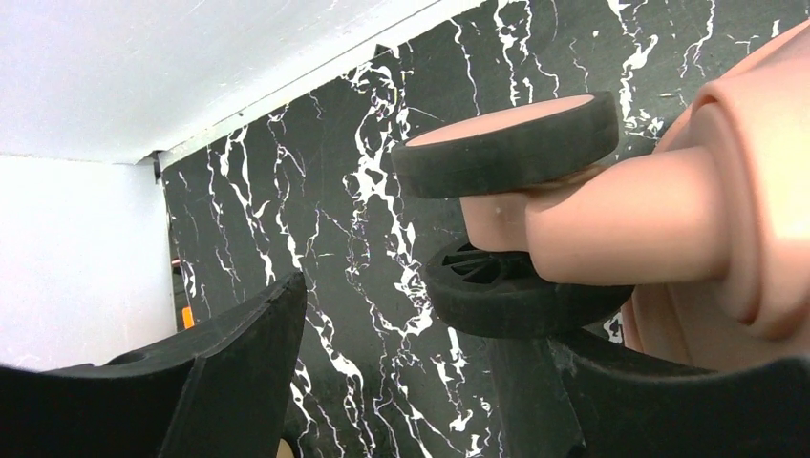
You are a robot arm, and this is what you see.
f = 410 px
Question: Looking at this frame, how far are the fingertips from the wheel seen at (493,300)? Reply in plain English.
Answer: That's about 5.5 cm.

